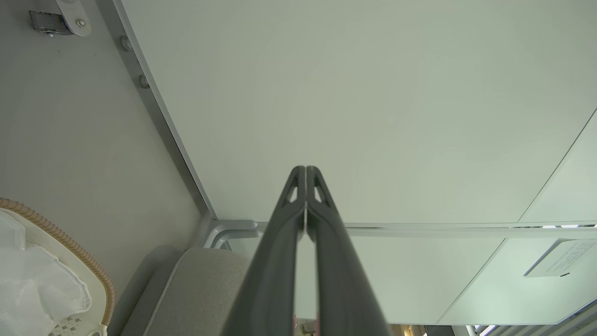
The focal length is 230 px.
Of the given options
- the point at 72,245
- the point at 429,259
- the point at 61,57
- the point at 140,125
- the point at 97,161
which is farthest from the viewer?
the point at 429,259

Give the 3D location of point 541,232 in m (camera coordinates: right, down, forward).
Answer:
(0.853, 0.258, 0.752)

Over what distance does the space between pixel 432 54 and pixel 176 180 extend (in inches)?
31.94

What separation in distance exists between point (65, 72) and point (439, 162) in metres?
0.895

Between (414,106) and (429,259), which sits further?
(429,259)

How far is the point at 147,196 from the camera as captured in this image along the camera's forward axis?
63.4 centimetres

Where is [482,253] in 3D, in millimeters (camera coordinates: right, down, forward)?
(714, 365, 857)

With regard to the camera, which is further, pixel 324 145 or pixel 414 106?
pixel 324 145

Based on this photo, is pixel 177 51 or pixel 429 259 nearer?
pixel 177 51

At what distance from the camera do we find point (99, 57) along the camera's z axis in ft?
1.623

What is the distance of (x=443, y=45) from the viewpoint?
1.487 feet

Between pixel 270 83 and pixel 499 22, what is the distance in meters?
0.479

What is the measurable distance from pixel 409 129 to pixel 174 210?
76.3 centimetres

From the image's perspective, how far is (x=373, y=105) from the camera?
1.798ft

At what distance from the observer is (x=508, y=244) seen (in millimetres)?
804

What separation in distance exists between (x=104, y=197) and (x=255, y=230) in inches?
19.91

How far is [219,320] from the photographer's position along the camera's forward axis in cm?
49.6

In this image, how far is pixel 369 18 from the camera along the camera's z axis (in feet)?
1.446

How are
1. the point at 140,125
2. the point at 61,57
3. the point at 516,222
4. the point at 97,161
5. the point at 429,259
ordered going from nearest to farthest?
the point at 61,57 → the point at 97,161 → the point at 140,125 → the point at 516,222 → the point at 429,259

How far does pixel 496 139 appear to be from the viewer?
0.564 m

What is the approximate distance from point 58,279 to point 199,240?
0.590 m

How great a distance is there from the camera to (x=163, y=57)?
1.719ft

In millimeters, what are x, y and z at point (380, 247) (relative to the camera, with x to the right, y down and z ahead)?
(324, 348, 897)
